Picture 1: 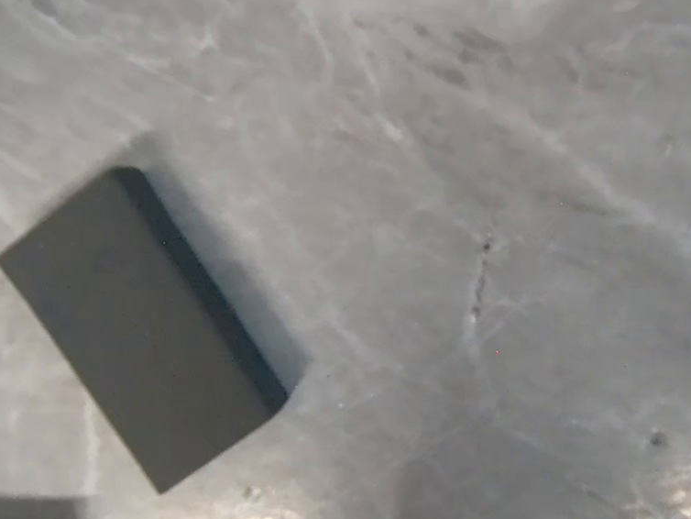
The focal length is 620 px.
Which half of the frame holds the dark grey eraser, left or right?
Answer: Left.
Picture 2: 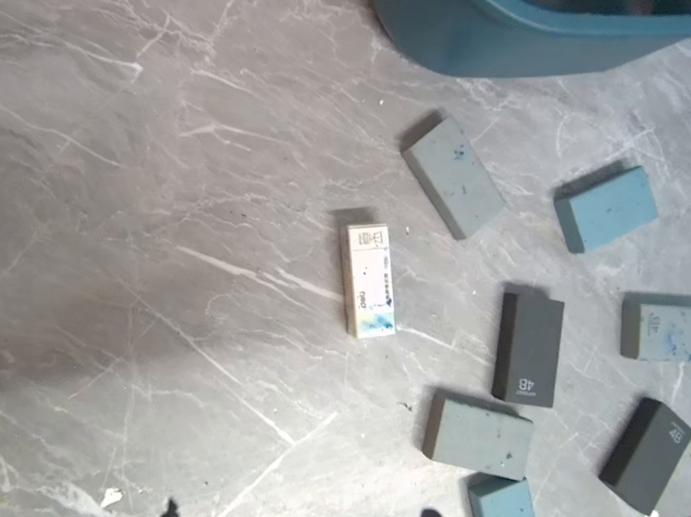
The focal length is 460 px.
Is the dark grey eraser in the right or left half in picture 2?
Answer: Right.
